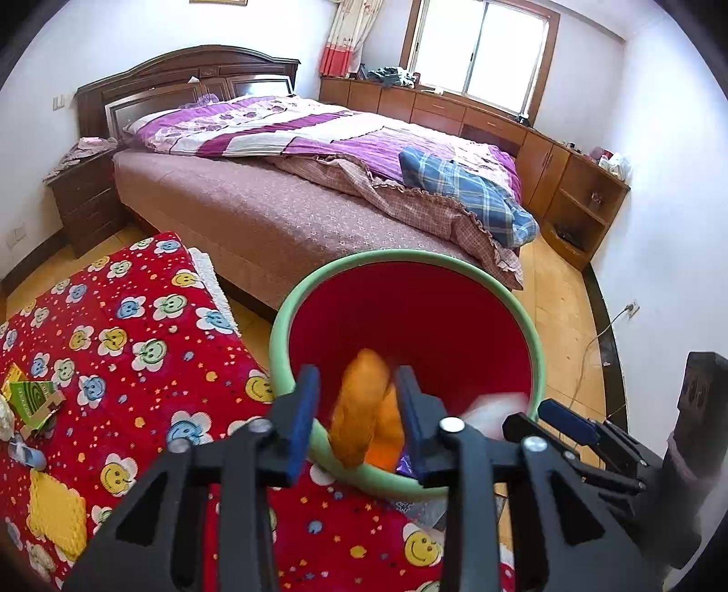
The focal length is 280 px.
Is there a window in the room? Yes, there is.
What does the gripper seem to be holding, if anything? Seemingly a blurry orange object.
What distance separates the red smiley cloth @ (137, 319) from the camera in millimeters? It's roughly 210 mm from the lens.
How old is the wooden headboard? Can't tell from the photo.
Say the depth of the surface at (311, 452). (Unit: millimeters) It's 152 mm away.
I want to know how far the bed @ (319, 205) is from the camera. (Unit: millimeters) Looks like 640 mm.
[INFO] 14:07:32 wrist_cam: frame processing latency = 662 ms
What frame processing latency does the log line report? The log line reports a frame processing latency of 662 ms.
